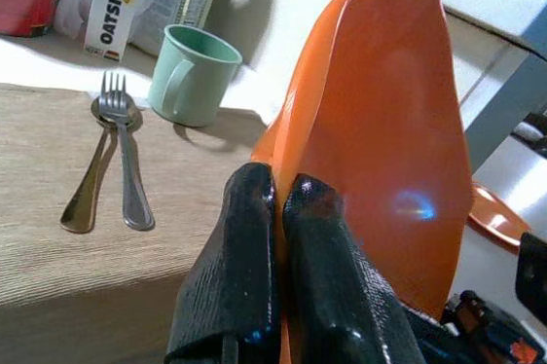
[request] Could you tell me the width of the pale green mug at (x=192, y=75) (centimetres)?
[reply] around 7.5 centimetres
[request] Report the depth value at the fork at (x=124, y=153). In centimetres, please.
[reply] around 33.2 centimetres
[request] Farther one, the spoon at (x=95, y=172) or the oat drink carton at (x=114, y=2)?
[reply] the oat drink carton
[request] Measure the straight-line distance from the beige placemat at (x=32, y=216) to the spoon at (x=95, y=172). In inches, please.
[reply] around 2.5 inches
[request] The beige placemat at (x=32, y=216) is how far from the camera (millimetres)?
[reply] around 244 millimetres
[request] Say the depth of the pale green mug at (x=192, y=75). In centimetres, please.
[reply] around 38.0 centimetres
